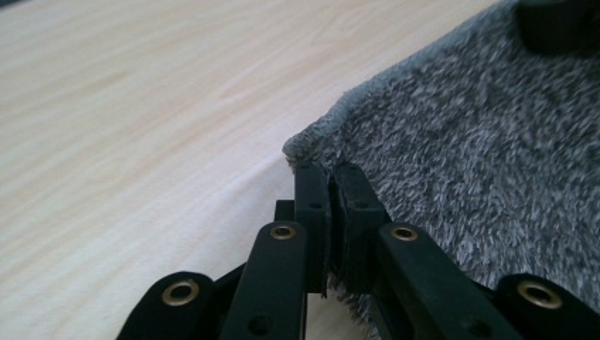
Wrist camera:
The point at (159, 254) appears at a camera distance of 14 cm.
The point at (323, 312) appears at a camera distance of 13 cm.
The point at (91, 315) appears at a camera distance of 13 cm.
